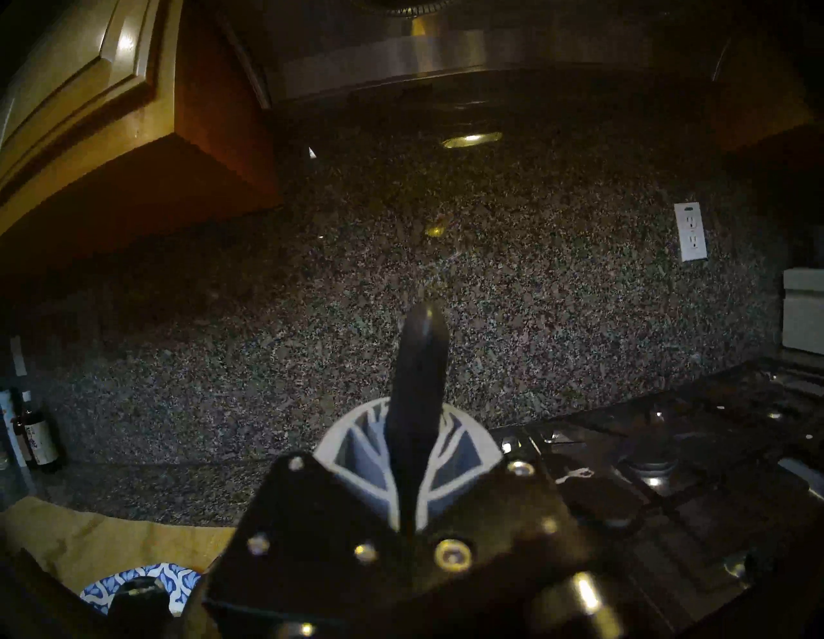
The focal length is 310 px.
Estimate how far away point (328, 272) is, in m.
0.540
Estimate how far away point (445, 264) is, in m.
0.537
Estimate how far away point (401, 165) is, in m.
0.523
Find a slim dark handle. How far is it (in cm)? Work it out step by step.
Location: (413, 418)
Opposite edges: (388, 413), (439, 421)
Size in pixels = √((439 − 388)² + (421 − 413)²) = 52 px
Physical size ≈ 1.7 cm
Distance from the camera = focal length × physical size ÷ size in pixels = 310 × 1.7 ÷ 52 = 10.1 cm
